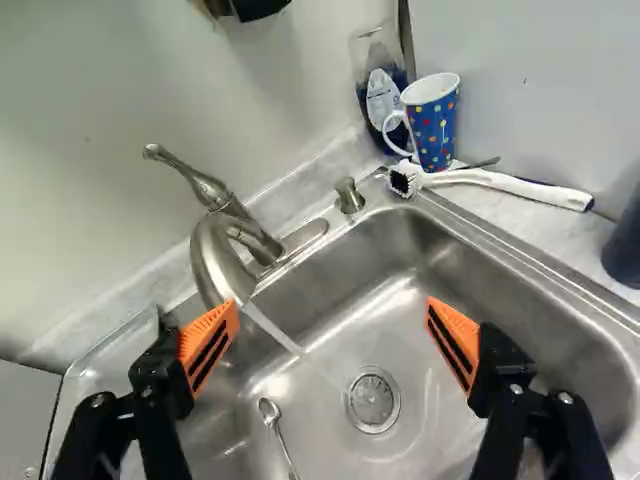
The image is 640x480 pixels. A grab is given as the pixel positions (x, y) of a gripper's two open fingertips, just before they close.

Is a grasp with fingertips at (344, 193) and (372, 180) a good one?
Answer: No

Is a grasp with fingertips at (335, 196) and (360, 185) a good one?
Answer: Yes

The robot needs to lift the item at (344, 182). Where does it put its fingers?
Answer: [[335, 201], [363, 189]]

